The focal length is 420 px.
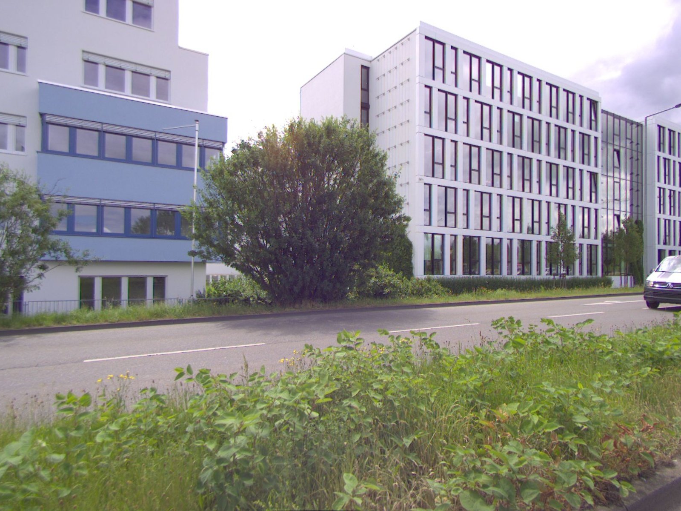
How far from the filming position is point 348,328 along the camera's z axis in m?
9.43

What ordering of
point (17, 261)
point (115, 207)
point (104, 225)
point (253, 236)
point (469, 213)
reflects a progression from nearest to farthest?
point (17, 261), point (253, 236), point (104, 225), point (115, 207), point (469, 213)

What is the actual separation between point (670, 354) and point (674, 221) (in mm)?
63039

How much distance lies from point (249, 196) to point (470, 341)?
6702 mm

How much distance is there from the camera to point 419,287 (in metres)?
23.8

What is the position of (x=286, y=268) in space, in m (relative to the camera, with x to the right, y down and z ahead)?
(-1.65, 0.38, 12.73)

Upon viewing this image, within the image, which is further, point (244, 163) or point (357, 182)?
point (357, 182)

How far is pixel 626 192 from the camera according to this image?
2077 inches

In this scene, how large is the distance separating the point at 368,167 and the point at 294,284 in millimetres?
4576

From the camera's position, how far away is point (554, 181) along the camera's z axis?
40573 millimetres

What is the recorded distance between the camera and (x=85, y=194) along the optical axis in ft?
65.3

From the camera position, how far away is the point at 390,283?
22.2 metres

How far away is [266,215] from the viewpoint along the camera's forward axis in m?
11.4

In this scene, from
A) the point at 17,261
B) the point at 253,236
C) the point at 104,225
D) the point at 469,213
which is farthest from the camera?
the point at 469,213

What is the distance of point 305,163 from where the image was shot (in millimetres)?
12003

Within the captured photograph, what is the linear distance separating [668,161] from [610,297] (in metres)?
47.5

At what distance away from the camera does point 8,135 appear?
19.1 m

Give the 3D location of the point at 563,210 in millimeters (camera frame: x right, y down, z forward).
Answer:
(21231, -4167, 41135)

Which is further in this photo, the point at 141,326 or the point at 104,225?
the point at 104,225

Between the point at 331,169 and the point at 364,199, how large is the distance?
6.11 feet

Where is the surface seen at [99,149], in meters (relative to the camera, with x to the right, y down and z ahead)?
(-12.02, -5.09, 20.38)

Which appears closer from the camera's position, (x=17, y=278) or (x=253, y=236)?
(x=17, y=278)

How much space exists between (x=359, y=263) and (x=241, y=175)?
16.0 feet
